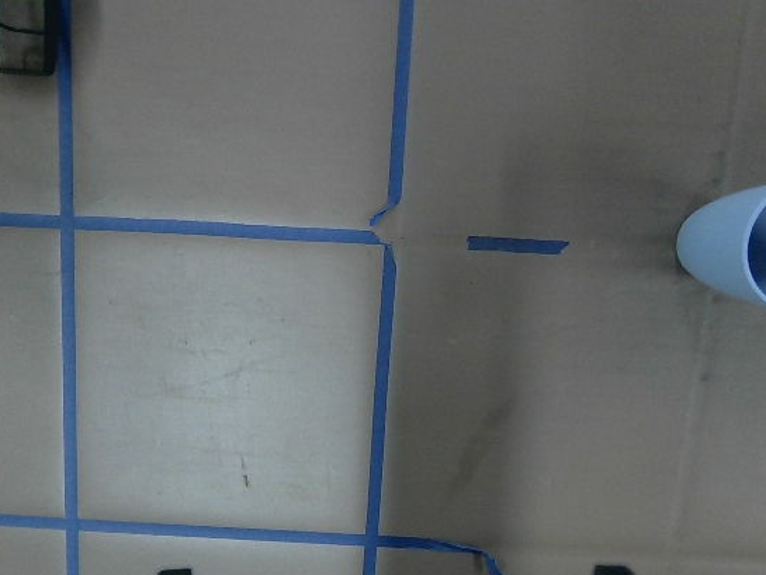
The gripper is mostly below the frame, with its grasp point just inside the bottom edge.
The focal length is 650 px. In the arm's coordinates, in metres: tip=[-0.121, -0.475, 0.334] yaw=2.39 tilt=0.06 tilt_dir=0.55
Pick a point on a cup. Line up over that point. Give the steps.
Cup: pixel (742, 260)
Going straight down, the gripper lands at: (370, 341)
Offset right in the picture ≈ 0.214 m
Offset up in the picture ≈ 0.064 m
Picture right, in the arm's axes = (cos(yaw), sin(yaw)) = (cos(2.39), sin(2.39)) = (-0.731, 0.683)
Picture up, in the arm's axes = (-sin(yaw), cos(yaw)) = (-0.683, -0.731)
Move = offset right × picture right + offset up × picture up = 0.214 × (-0.731, 0.683) + 0.064 × (-0.683, -0.731) = (-0.200, 0.099) m
Target = tip + move = (-0.121, -0.475) + (-0.200, 0.099) = (-0.321, -0.376) m
Length of the move = √((-0.200)² + 0.099²) = 0.223 m
Lined up already (within 0.02 m)? 0.223 ≥ 0.02, so no
